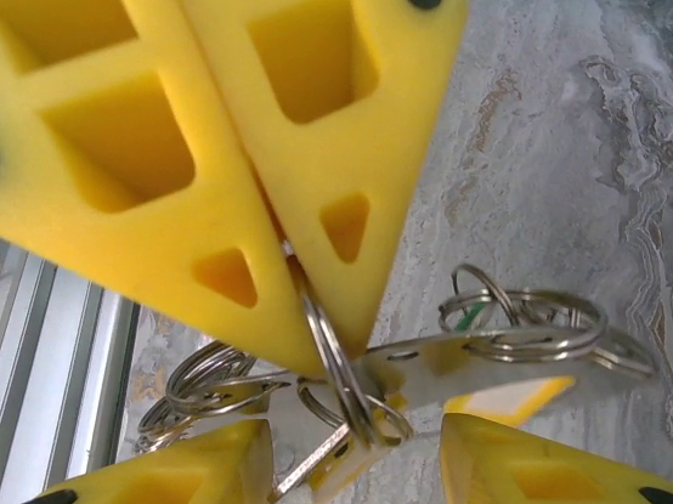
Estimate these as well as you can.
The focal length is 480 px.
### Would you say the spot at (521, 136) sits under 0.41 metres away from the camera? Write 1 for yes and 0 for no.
1

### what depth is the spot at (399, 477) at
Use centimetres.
about 20.3 centimetres

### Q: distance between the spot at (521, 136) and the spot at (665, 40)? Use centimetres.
about 13.1 centimetres

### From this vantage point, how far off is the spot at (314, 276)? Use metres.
about 0.046 metres

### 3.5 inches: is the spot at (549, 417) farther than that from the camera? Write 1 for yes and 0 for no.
1

